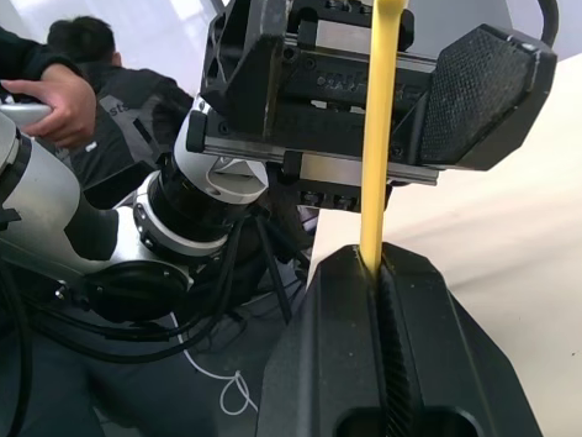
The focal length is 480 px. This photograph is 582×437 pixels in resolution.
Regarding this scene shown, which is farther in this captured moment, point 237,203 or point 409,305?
point 237,203

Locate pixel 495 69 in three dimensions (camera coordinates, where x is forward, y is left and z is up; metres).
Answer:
(0.093, -0.040, 0.029)

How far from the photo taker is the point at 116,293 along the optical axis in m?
0.322

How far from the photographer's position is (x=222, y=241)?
0.327 m

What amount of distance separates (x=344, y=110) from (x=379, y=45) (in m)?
0.067

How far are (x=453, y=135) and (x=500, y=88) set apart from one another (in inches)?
0.78

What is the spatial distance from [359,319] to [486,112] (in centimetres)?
5.3

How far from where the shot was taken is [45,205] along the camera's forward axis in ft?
0.914

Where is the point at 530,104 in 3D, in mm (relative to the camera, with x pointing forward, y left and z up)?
(85, -43, 20)

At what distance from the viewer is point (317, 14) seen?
0.475ft

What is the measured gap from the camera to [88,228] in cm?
30.4

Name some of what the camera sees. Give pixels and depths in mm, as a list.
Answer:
- yellow strap [379, 100]: 80 mm

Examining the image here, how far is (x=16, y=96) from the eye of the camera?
648 millimetres

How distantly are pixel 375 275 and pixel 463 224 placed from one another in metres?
0.336

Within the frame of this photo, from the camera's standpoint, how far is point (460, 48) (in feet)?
0.358

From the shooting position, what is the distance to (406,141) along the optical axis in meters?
0.129

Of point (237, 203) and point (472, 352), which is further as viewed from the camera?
point (237, 203)

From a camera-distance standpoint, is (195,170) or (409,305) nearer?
(409,305)
